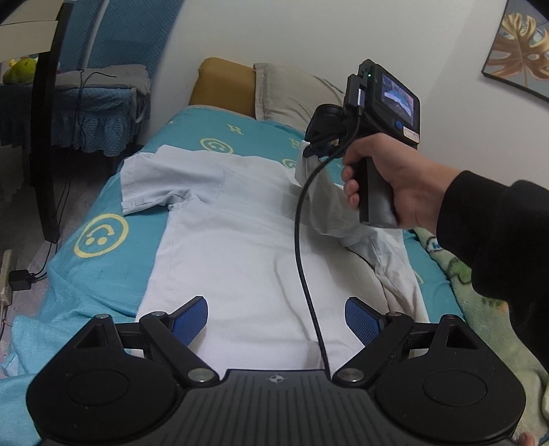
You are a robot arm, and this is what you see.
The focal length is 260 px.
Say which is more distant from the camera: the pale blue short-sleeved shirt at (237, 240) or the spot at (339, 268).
spot at (339, 268)
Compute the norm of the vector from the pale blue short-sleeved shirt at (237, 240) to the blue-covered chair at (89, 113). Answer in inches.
28.7
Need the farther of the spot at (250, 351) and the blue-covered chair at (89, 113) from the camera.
blue-covered chair at (89, 113)
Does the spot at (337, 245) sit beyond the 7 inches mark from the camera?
Yes
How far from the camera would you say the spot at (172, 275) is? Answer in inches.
8.8
